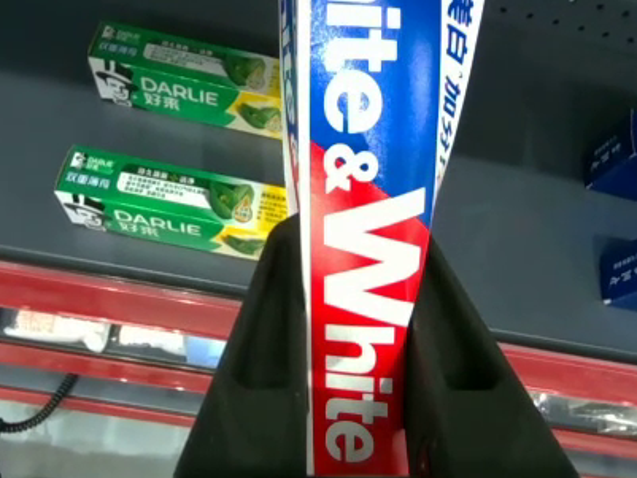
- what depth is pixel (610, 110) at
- 0.447 meters
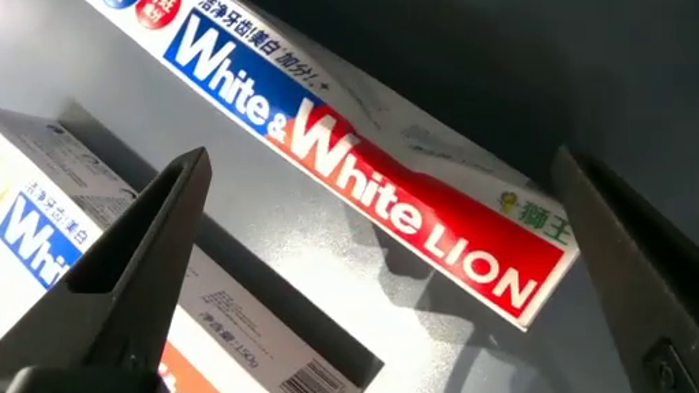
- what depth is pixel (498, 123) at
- 0.175 meters
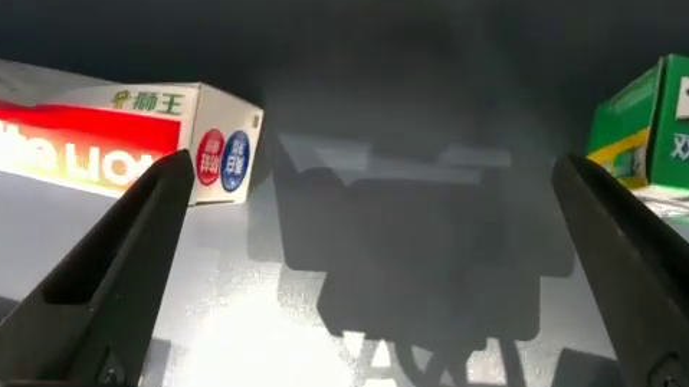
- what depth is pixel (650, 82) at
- 0.123 meters
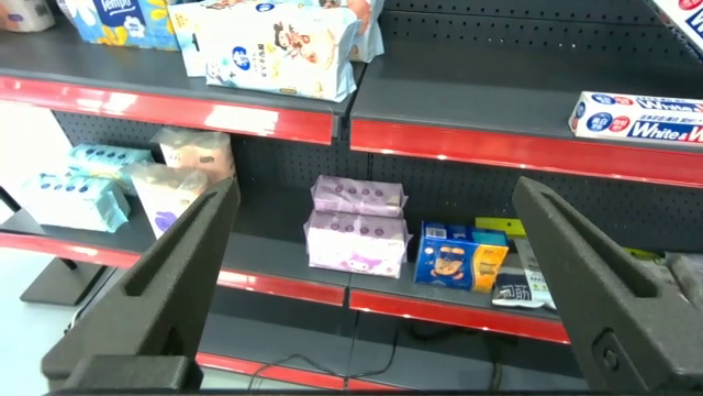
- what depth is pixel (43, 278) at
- 1.211 meters
